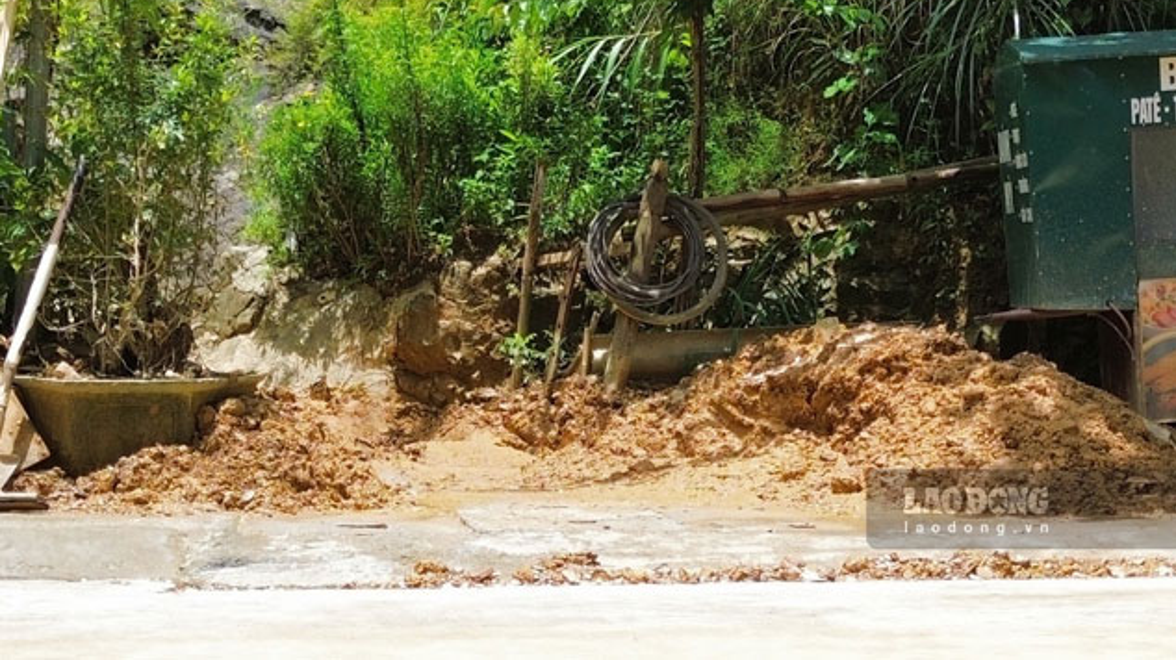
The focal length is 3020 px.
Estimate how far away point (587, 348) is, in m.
17.875
